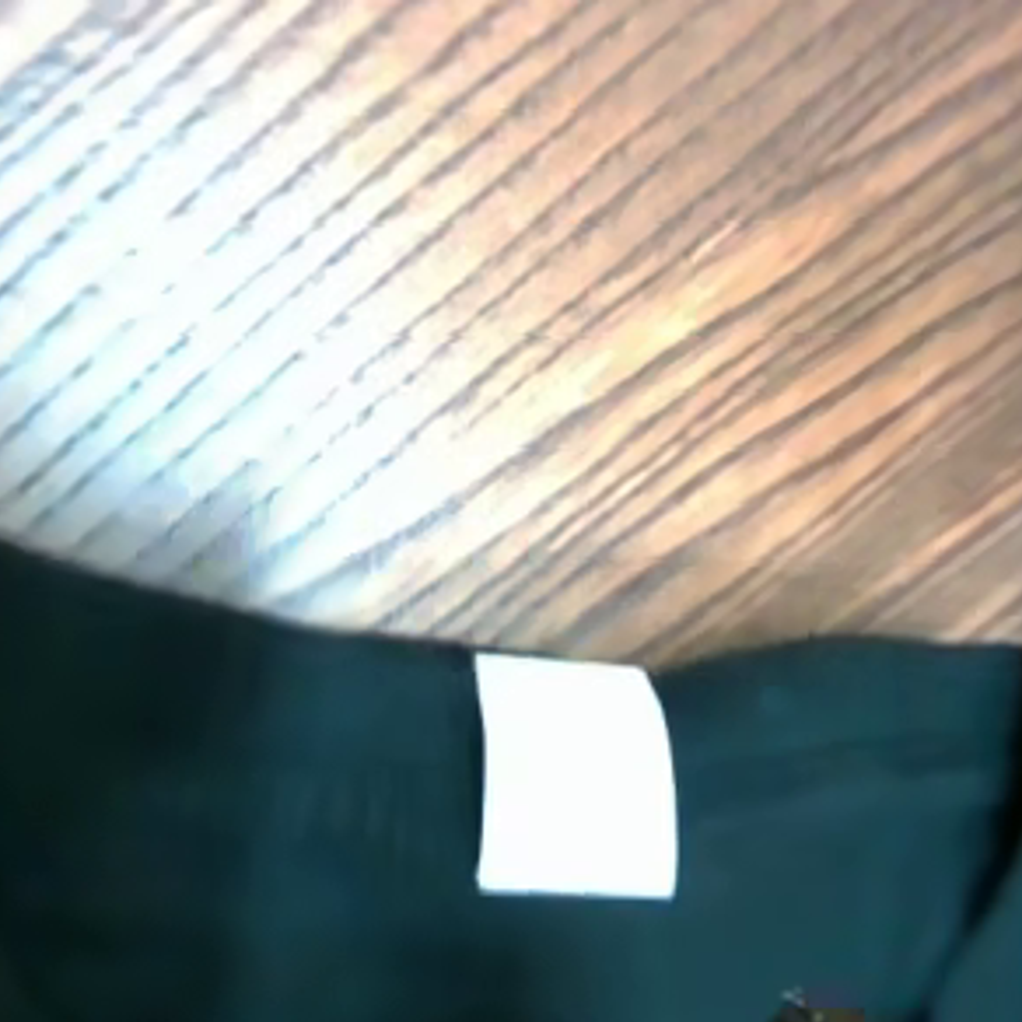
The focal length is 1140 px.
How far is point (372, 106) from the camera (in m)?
0.186
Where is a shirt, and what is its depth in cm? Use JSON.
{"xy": [225, 915], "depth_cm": 17.7}
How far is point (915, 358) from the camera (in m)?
0.210
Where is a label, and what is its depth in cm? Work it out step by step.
Pixel: (572, 778)
Endpoints: (575, 663), (575, 894)
Size in pixels = 894 - 663 = 231 px
True size ≈ 3.8 cm
Depth = focal length × true size / size in pixels = 1140 × 3.8 / 231 = 18.8 cm
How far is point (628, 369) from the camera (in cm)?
19.8
